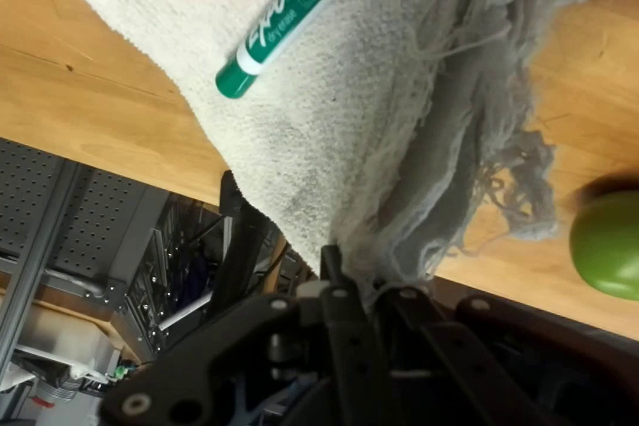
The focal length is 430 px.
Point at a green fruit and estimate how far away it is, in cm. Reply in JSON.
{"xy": [612, 242], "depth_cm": 24.7}
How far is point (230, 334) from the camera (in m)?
0.106
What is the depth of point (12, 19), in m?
0.291
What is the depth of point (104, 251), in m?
1.030
